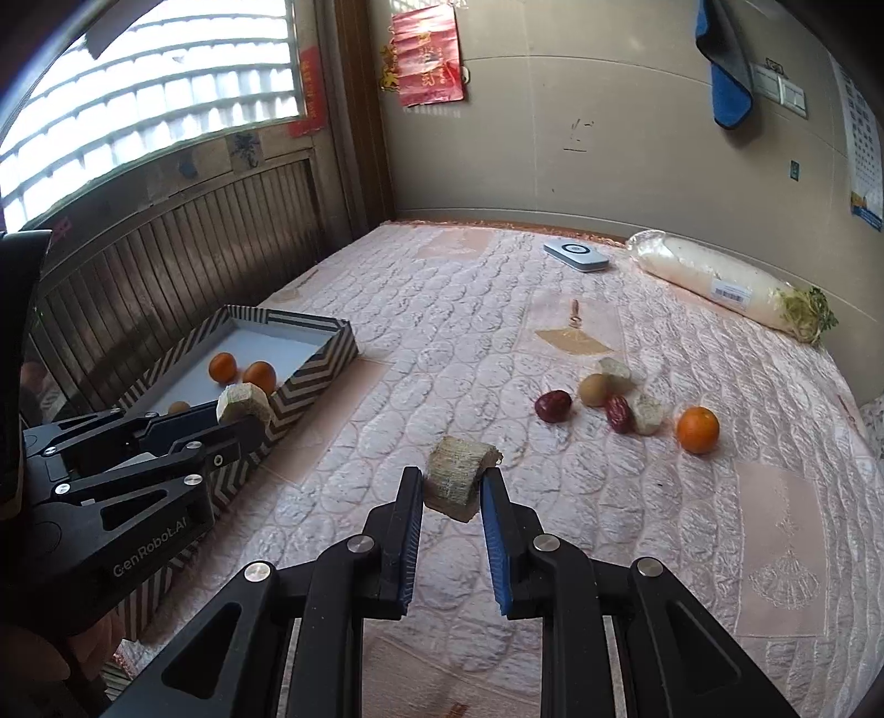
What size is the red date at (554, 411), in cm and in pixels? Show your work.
Actual span ~ 2.3 cm
Opposite edges: (550, 390), (557, 423)
Span in pixels = sqrt((557 - 550)**2 + (423 - 390)**2) = 34 px
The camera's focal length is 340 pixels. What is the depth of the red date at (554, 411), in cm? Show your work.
Depth = focal length * actual span / span in pixels = 340 * 2.3 / 34 = 23.0 cm
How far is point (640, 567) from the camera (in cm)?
6.5
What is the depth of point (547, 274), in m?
0.409
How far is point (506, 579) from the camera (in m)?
0.072
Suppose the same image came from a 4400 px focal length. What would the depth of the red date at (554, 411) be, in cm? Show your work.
Depth = focal length * actual span / span in pixels = 4400 * 2.3 / 34 = 297.6 cm
